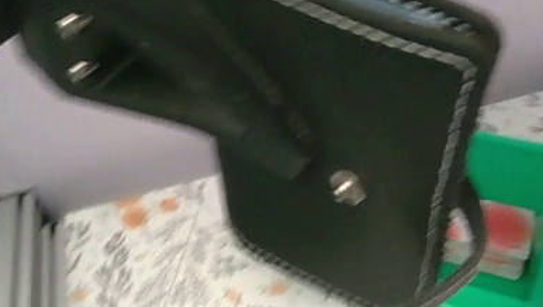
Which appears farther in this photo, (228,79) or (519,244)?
(519,244)

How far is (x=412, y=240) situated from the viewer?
0.135 m

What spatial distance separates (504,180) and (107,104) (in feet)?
1.669

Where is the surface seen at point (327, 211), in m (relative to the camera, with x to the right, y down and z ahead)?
(0.014, 0.014, 0.149)

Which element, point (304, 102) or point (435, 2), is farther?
point (304, 102)

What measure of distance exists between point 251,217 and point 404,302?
50mm

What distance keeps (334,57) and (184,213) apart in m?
0.562

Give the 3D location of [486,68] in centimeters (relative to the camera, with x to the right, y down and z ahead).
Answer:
(3.4, -1.3, 9.4)

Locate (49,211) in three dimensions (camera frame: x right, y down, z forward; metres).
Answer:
(-0.265, 0.070, 0.722)

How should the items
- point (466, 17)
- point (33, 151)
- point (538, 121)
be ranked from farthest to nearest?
1. point (538, 121)
2. point (33, 151)
3. point (466, 17)

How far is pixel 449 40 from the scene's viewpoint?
94 millimetres

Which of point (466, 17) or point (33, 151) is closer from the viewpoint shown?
point (466, 17)

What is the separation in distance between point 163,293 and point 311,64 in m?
0.502

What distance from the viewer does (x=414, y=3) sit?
107 mm

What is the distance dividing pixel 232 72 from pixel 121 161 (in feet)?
1.963

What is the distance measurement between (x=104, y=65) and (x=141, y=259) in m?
0.482

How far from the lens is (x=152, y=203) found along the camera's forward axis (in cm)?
67.4

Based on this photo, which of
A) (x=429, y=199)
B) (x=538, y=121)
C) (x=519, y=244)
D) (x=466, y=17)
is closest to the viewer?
(x=466, y=17)

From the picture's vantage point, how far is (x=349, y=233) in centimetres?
14.9

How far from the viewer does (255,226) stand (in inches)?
7.05

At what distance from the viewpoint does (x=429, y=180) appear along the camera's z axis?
118 mm

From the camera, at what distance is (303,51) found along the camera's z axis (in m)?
0.115

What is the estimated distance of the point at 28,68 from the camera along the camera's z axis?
23.69 inches
